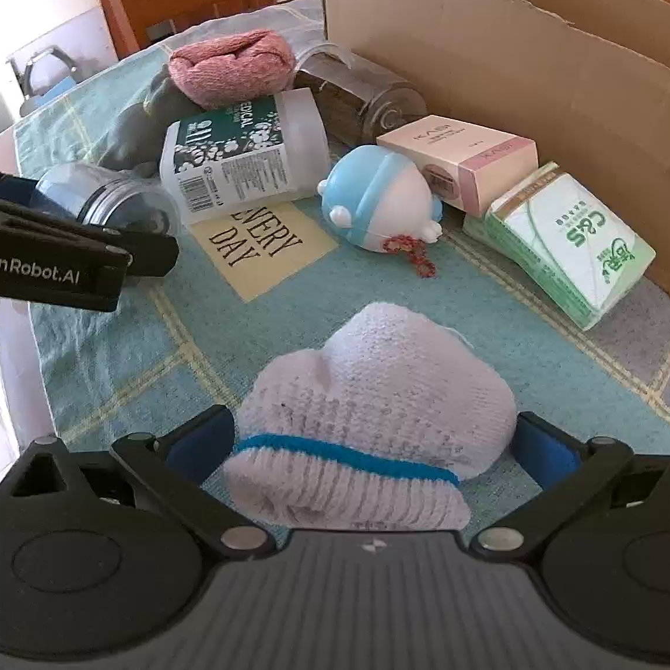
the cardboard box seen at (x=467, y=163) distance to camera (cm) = 17.2
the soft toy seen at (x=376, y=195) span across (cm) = 4.4
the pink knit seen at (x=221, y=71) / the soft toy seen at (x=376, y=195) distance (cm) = 10.8
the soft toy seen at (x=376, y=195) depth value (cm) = 16.9
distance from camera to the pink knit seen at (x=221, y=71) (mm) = 183
